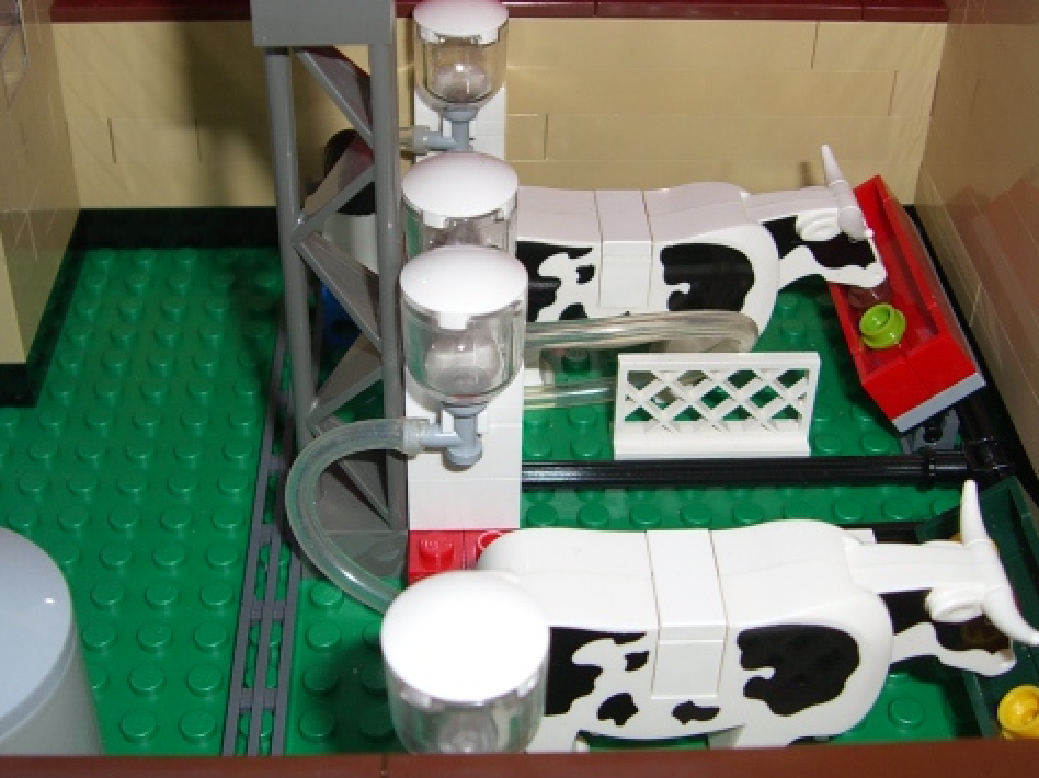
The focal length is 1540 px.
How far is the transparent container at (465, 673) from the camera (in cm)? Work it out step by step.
Edges: (464, 570), (464, 753)
True size ~ 1.8 cm
Size in the image = 753 - 570 = 183 px
Distance from the camera = focal length * true size / size in the image = 1540 * 1.8 / 183 = 15.1 cm
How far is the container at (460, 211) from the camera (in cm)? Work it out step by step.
Edges: (402, 204), (517, 204)
True size ~ 1.6 cm
Size in the image = 517 - 402 = 115 px
Distance from the camera = focal length * true size / size in the image = 1540 * 1.6 / 115 = 21.4 cm
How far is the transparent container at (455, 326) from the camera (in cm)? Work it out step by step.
Edges: (463, 245), (463, 407)
True size ~ 2.1 cm
Size in the image = 407 - 245 = 162 px
Distance from the camera = focal length * true size / size in the image = 1540 * 2.1 / 162 = 20.0 cm
